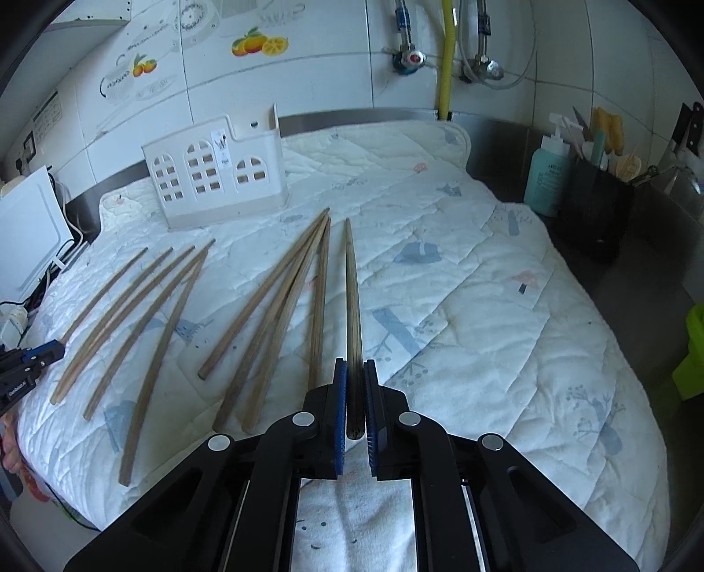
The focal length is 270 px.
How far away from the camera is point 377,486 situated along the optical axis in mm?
104

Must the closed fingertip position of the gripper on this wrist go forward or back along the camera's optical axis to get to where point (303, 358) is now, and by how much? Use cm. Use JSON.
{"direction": "forward", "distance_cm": 3.5}

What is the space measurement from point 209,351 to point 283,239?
14.7cm

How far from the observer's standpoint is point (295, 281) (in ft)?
0.693

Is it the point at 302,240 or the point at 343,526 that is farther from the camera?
the point at 302,240

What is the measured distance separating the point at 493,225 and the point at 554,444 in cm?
23.2

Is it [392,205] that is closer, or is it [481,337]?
[481,337]

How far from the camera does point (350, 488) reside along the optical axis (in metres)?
0.104

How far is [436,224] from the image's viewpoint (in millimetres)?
273

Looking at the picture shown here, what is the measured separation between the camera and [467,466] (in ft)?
0.194

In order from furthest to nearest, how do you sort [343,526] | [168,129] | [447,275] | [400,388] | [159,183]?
[168,129], [159,183], [447,275], [400,388], [343,526]

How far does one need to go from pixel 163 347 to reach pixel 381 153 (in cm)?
41.3

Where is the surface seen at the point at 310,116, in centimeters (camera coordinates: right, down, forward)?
(-6.9, -30.7, 37.6)

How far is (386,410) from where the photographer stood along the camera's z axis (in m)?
0.080

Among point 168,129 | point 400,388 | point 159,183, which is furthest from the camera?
point 168,129

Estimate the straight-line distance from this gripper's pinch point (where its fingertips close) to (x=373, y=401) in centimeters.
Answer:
4.5

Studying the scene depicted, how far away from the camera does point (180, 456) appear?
0.371 ft

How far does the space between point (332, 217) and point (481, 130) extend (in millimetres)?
337

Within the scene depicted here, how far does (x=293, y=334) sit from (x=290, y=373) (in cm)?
3.1

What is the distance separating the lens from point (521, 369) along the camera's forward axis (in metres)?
0.142

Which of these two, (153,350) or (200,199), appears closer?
(153,350)

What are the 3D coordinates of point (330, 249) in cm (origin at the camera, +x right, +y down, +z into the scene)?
(-2.0, -4.7, 25.1)

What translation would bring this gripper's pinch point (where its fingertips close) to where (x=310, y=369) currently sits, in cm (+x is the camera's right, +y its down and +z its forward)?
(-2.5, 0.5, 2.8)

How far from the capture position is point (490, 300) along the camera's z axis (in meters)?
0.187

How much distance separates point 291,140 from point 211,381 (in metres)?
0.390

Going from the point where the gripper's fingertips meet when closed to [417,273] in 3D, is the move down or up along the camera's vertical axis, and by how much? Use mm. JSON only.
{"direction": "up", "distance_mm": 58}

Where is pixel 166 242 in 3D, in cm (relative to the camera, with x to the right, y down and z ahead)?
(-25.6, -7.8, 30.5)
